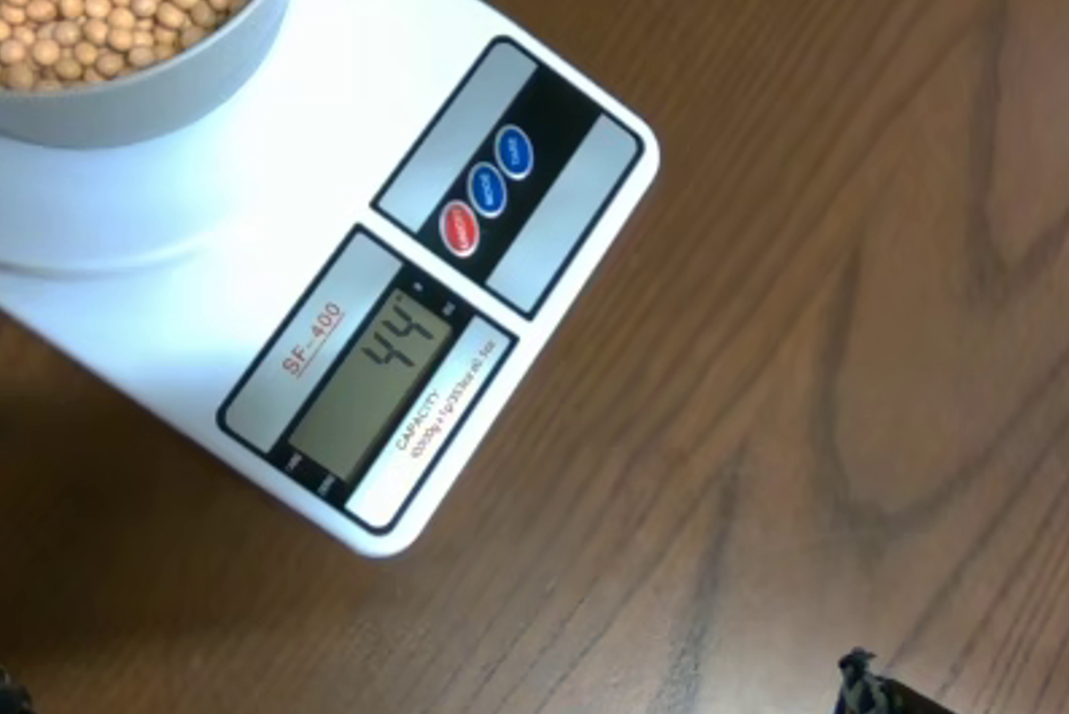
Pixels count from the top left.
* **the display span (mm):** 52
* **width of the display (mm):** 19
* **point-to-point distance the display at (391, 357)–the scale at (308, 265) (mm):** 33
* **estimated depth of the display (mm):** 237
